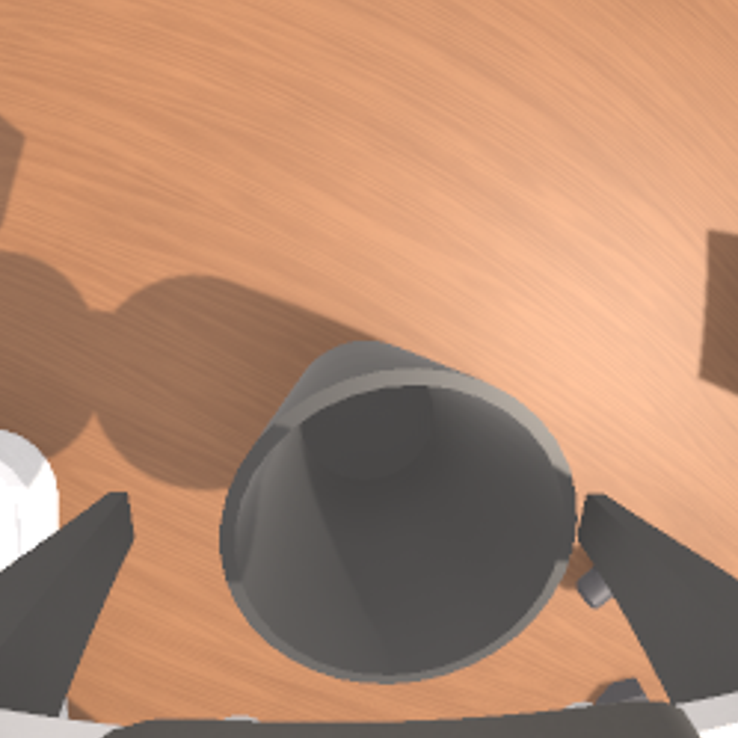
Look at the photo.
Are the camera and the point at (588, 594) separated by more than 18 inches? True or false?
False.
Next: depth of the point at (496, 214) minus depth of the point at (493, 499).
~1.5 inches.
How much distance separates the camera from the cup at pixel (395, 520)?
~6.7 inches.
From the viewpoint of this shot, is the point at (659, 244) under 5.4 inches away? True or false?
False.
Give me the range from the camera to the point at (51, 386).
~7.0 inches.
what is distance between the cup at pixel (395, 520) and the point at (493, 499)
~1.5 inches.
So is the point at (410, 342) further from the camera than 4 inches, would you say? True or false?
True.
